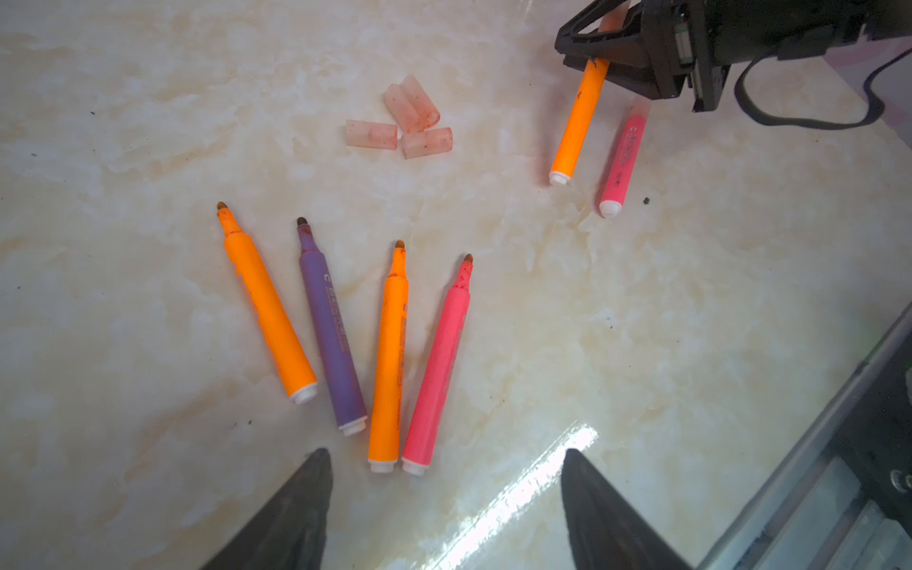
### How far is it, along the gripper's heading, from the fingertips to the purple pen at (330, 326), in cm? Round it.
9 cm

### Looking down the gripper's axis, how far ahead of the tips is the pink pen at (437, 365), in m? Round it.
0.08 m

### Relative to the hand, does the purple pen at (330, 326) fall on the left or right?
Left

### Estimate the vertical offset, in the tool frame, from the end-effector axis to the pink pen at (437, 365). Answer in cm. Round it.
3 cm down

